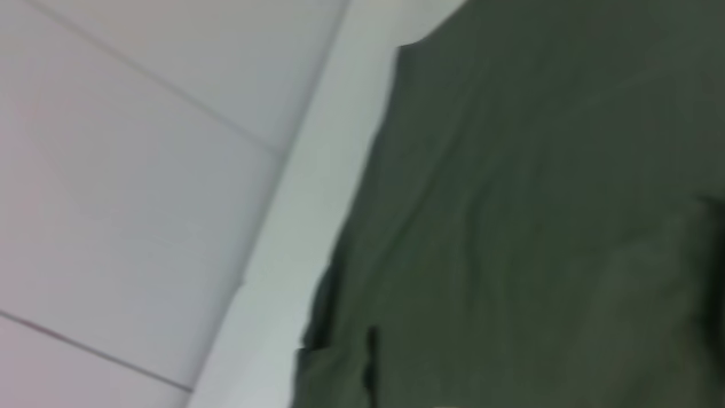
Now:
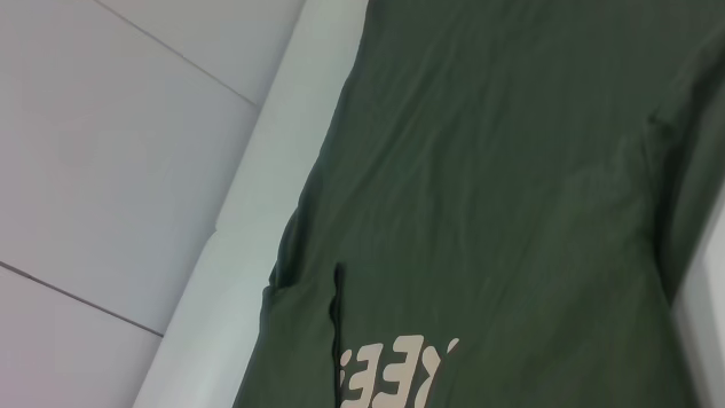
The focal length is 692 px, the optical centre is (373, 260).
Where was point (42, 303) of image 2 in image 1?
[73, 360]
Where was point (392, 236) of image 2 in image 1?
[425, 300]
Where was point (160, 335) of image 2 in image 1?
[189, 390]
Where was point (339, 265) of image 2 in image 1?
[373, 328]
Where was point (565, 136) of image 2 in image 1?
[604, 205]
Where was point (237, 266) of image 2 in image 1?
[266, 321]
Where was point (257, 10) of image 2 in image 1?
[281, 63]
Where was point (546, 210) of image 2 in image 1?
[589, 282]
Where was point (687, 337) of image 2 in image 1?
out of view
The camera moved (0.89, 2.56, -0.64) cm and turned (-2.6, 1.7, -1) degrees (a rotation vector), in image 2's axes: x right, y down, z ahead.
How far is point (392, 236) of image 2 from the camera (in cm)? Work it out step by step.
In image 1: (425, 300)
Lens distortion: small
With the camera's turn undone = (425, 300) rotated by (2.6, -1.7, 1) degrees = (404, 269)
Shift in y = 269 - 236 = 33 px
Pixels from centre = 269 - 260 = 9 px
Depth = (focal length * move down - pixels from centre * move ahead) / shift = (692 * 2.56 - 9 * (-0.64)) / 33 = (1771.52 - (-5.76)) / 33 = 1777.28 / 33 = 53.9 cm
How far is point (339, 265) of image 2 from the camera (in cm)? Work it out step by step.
In image 1: (373, 328)
Lens distortion: small
With the camera's turn undone = (373, 328) rotated by (2.6, -1.7, 1) degrees = (352, 296)
Shift in y = 296 - 265 = 31 px
Pixels from centre = 296 - 260 = 36 px
Depth = (focal length * move down - pixels from centre * move ahead) / shift = (692 * 2.56 - 36 * (-0.64)) / 31 = (1771.52 - (-23.04)) / 31 = 1794.56 / 31 = 57.9 cm
